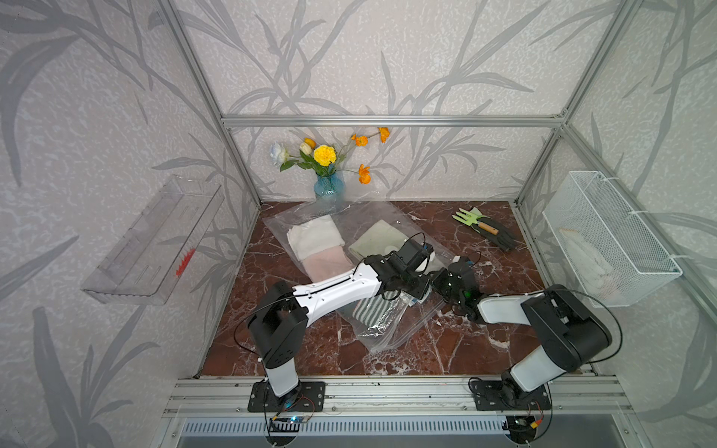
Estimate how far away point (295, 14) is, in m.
0.747
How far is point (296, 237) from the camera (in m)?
1.076
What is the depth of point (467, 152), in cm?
109.2
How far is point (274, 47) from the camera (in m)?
0.803
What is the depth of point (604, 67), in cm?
81.1
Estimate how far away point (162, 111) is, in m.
0.731
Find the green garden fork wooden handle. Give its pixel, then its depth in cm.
(483, 226), 112.2 cm
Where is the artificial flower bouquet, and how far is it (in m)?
(323, 159), 0.923 m
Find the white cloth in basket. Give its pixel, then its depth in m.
(600, 278), 0.739 m
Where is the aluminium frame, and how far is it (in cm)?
(601, 397), 76.0 cm
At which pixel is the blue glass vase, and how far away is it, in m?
(327, 189), 1.128 m
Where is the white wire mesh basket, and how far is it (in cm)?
(625, 265), 60.9 cm
